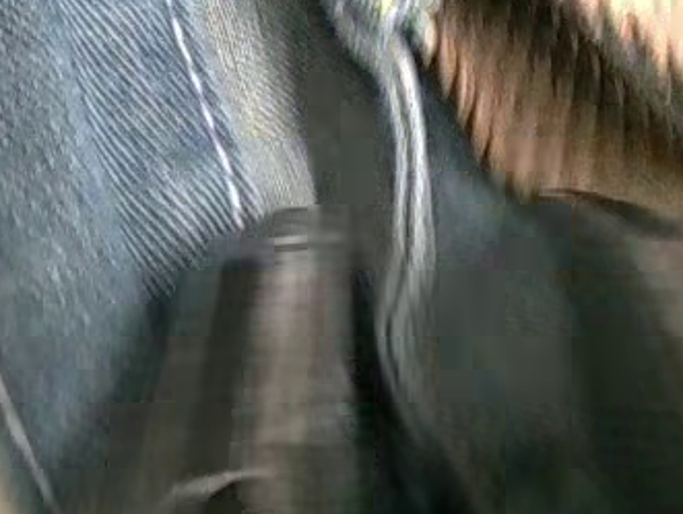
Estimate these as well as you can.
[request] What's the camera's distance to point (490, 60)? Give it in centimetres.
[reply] Maybe 9.6 cm.
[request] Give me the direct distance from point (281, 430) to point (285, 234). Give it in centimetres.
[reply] It comes to 2.7 cm.
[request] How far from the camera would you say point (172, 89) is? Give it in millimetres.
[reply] Roughly 95 mm.
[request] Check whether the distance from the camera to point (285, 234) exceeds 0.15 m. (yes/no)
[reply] No
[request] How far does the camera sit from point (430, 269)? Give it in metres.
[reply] About 0.096 m from the camera.
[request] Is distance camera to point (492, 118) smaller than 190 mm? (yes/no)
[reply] Yes
